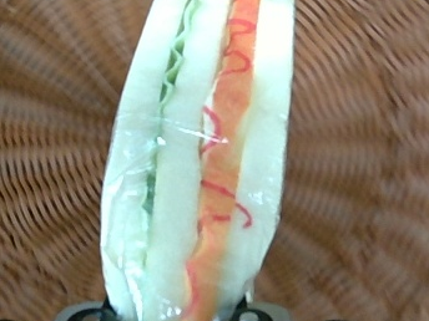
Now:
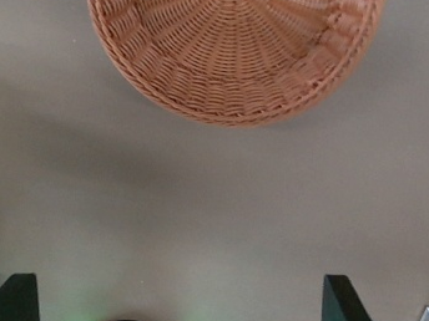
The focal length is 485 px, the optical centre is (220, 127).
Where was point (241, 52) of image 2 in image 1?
hidden
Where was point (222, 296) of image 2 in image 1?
out of view
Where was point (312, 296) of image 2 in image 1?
out of view
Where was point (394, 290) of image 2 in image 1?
out of view
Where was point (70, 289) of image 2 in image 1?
out of view
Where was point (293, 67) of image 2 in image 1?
out of view
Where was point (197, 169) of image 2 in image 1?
out of view
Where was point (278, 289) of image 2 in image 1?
out of view
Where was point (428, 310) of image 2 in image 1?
out of view
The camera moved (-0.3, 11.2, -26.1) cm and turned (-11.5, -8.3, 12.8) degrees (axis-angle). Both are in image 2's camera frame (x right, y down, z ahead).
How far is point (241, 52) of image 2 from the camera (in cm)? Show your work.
In image 1: hidden, so can't triangulate
Depth by eye ≈ 54.3 cm
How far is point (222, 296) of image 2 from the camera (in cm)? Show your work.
In image 1: out of view, so can't triangulate
Depth by eye ≈ 69.6 cm
